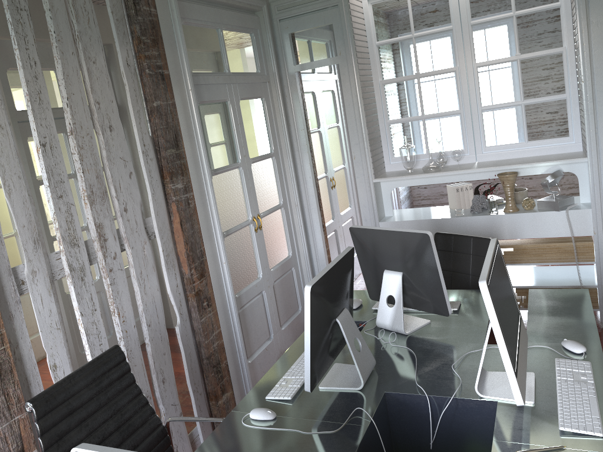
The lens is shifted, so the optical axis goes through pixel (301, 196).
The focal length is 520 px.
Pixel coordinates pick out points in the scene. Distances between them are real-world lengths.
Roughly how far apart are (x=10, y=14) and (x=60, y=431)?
5.34 ft

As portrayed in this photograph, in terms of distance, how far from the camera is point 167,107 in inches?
114

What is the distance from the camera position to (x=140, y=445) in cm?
201

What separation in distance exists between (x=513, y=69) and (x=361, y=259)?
2.17 m

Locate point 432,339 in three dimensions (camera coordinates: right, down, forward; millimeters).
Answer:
(580, 631, 2309)

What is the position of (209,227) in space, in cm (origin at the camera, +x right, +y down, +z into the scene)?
(-56, 19, 317)

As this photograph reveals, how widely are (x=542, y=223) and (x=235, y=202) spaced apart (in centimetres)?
215

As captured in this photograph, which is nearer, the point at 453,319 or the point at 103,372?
the point at 103,372

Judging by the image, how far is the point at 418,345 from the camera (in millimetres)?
2277

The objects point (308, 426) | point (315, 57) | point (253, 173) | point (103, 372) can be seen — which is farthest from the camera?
point (315, 57)

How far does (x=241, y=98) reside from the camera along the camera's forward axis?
12.2 feet

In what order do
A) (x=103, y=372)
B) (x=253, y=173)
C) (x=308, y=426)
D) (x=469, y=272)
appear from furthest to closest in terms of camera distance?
(x=253, y=173), (x=469, y=272), (x=103, y=372), (x=308, y=426)

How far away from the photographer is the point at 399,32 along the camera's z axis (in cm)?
412

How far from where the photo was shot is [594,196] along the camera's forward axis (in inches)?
137

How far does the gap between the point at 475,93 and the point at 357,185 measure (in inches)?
44.5

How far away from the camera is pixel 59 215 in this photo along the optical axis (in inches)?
89.1

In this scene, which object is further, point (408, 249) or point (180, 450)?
point (180, 450)

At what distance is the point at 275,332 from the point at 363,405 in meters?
2.05

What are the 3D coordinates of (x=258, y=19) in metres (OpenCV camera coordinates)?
(-0.33, -1.37, 4.01)

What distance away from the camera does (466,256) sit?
10.4 ft

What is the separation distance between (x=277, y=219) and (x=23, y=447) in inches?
94.7

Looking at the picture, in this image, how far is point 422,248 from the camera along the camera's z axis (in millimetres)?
2275

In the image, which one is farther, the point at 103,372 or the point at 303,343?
the point at 303,343
